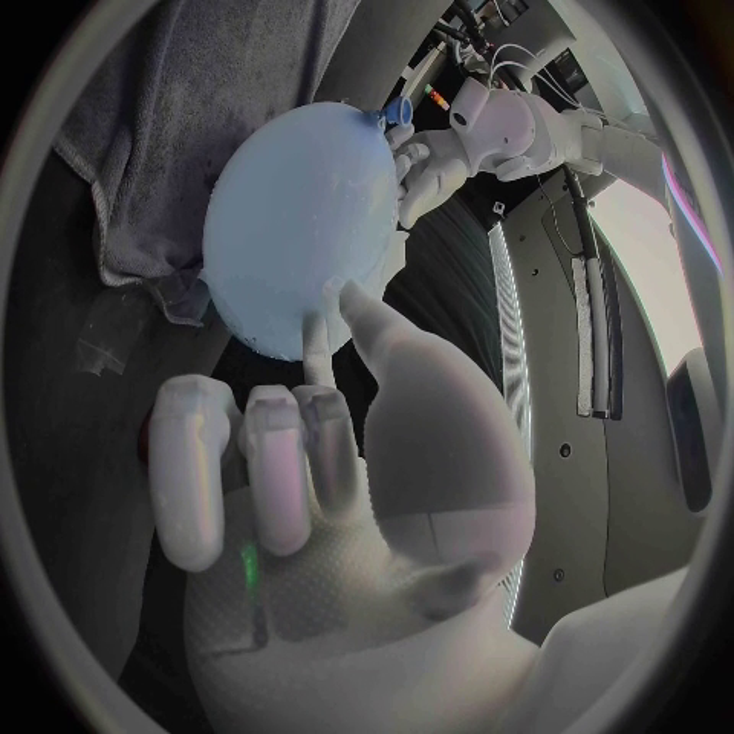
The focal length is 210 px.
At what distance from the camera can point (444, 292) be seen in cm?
121.2

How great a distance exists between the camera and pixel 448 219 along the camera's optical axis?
1498mm

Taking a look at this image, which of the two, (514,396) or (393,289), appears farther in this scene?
(514,396)

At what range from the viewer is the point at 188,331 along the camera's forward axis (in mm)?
190

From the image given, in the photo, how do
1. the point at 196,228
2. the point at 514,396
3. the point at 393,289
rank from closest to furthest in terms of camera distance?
the point at 196,228, the point at 393,289, the point at 514,396

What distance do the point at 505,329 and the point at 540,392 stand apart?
590 millimetres

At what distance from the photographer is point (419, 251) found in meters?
1.16

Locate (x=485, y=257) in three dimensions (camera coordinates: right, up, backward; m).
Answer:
(1.276, 0.896, -1.772)

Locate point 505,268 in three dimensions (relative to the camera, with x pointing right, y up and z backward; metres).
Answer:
(1.479, 0.807, -1.713)

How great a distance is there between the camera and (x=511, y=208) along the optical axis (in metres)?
1.76

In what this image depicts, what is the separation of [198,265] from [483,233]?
8.749 ft

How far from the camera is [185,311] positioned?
0.15 m

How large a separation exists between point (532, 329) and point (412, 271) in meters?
1.16

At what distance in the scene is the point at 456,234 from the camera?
4.933 ft

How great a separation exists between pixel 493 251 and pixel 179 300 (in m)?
2.63

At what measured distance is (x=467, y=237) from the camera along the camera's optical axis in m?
1.62

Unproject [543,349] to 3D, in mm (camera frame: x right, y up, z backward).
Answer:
(1389, 104, -1200)

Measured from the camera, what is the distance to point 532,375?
1.24 meters

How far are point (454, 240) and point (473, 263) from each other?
255 mm

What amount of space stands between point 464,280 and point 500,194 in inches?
53.09

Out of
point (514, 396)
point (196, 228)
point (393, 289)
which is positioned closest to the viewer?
point (196, 228)
